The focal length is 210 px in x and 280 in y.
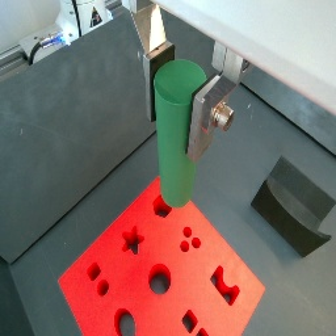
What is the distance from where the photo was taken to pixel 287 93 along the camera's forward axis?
0.553 m

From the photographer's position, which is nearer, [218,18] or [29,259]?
[218,18]

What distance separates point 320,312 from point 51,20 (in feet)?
2.970

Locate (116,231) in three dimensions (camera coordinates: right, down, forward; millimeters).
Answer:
(-82, 80, 350)

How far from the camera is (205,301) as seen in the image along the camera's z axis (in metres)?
0.306

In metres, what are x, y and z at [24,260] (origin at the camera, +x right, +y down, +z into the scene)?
(-0.257, 0.126, 0.374)

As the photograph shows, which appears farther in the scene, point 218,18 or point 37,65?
point 37,65

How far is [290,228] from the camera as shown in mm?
377

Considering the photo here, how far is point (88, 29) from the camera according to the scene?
0.627m

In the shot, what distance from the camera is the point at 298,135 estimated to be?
51.6 centimetres

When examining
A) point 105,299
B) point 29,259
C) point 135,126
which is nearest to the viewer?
point 105,299

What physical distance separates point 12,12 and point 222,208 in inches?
28.11

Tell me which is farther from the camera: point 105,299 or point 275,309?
point 275,309

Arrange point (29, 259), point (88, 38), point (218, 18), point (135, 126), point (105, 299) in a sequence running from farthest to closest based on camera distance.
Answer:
point (135, 126)
point (88, 38)
point (29, 259)
point (105, 299)
point (218, 18)

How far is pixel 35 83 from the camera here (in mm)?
365

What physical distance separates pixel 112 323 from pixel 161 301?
7.3 centimetres

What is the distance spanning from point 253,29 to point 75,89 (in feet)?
1.310

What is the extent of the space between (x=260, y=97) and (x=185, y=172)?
497 mm

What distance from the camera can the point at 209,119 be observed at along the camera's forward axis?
0.366 feet

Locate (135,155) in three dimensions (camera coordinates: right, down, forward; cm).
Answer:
(-6.5, -2.4, 47.5)

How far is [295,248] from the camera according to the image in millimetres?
389

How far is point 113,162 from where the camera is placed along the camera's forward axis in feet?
1.479

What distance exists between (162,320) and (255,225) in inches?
9.27
